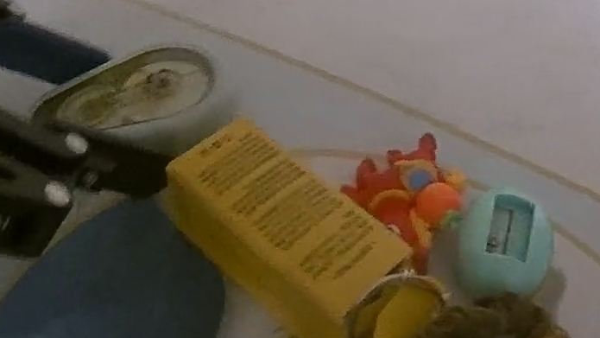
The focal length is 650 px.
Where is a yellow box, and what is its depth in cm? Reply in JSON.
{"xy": [280, 232], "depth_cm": 17.2}
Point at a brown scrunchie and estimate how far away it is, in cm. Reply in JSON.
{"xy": [457, 329], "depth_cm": 16.2}
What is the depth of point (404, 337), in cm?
16.4
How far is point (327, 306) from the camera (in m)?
0.163
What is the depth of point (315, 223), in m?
0.175
